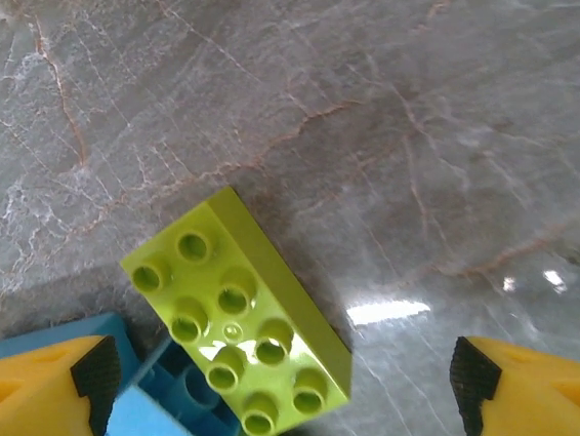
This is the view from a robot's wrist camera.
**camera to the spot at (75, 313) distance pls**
13.7 cm

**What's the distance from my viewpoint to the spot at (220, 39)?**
10.2 cm

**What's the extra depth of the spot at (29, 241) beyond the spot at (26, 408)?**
7.0 cm

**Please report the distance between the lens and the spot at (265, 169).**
11.0 cm

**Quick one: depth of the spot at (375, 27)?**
9.5 cm

